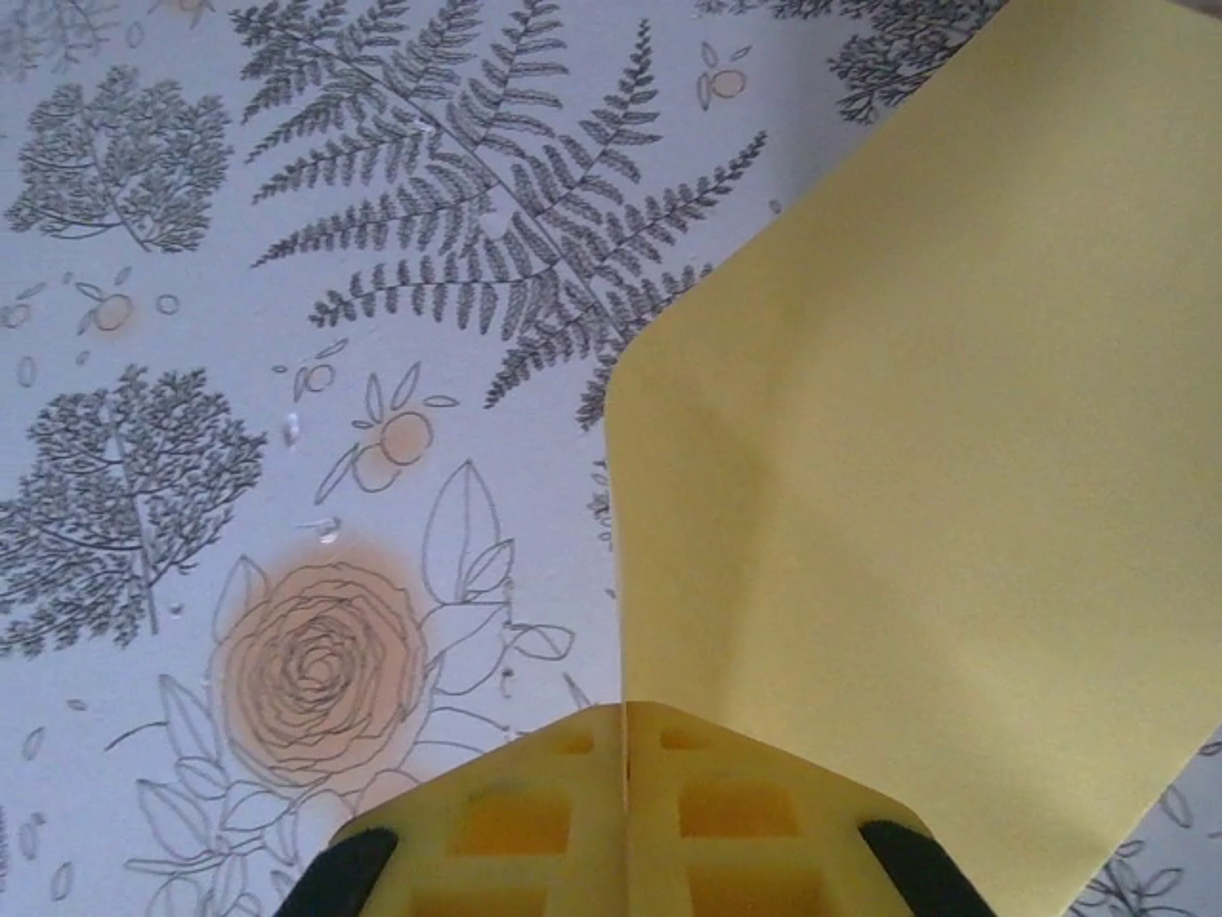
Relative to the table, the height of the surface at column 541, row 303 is 0 millimetres.
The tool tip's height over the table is 25 millimetres.
